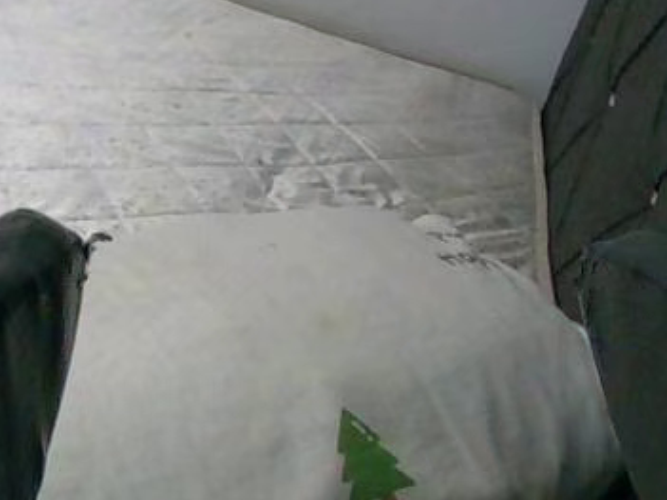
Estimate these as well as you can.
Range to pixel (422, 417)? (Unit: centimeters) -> ~39.7 cm
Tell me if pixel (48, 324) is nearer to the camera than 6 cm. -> no
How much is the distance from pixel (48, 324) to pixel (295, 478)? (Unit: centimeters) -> ~27.6 cm
